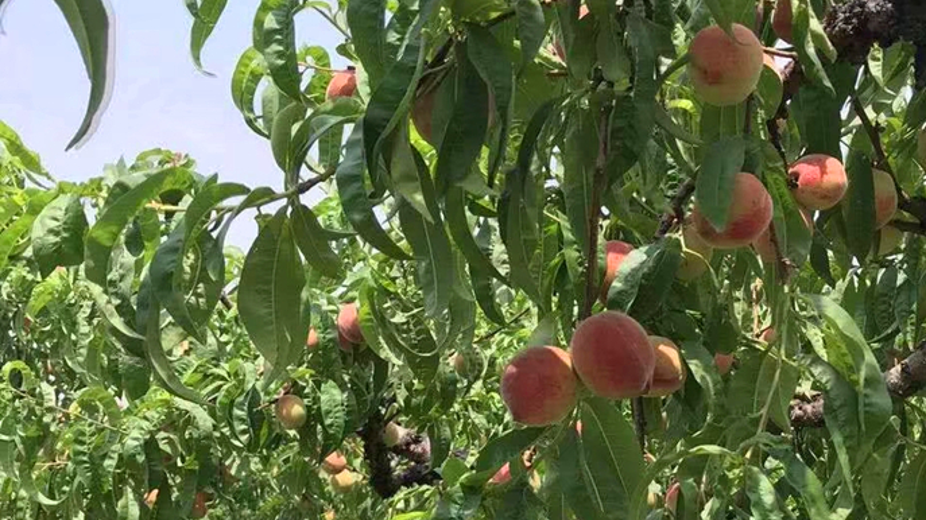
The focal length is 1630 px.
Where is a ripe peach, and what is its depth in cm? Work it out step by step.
Location: (612, 356)
Endpoints: (587, 319), (640, 394)
Size in pixels = √((640 - 587)² + (394 - 319)²) = 92 px
Physical size ≈ 7.1 cm
Distance = focal length × physical size / size in pixels = 1630 × 7.1 / 92 = 125.8 cm
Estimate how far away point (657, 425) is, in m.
1.566
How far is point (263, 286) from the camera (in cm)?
126.9
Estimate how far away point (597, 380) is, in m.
1.263
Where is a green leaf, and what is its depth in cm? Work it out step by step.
Location: (274, 294)
Endpoints: (272, 217), (276, 372)
Size in pixels = √((276 - 272)² + (372 - 217)²) = 155 px
Physical size ≈ 12.1 cm
Distance = focal length × physical size / size in pixels = 1630 × 12.1 / 155 = 127.2 cm
